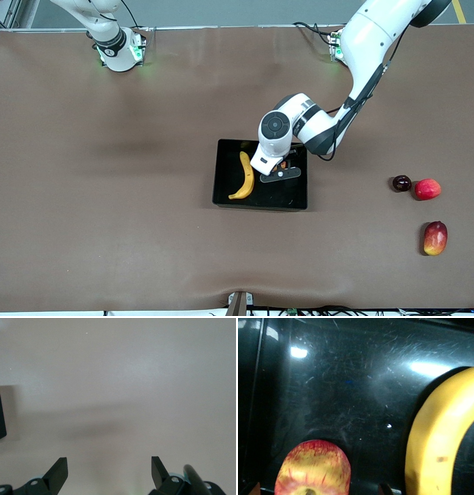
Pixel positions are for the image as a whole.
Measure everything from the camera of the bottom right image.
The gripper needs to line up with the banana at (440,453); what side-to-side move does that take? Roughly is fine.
right by 10 centimeters

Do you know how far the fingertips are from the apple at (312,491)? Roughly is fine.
about 1 centimeter

